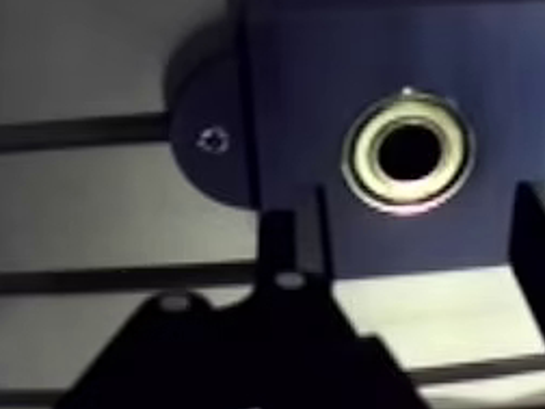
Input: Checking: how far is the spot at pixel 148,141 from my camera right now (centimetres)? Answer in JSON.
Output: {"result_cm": 22.6}
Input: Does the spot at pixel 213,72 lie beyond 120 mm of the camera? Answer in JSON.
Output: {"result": true}
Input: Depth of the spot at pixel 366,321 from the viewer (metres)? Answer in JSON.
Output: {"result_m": 0.260}
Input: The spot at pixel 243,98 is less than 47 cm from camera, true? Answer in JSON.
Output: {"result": true}
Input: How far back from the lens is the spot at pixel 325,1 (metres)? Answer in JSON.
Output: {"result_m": 0.190}
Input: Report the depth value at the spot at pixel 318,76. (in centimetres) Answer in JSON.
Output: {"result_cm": 19.0}
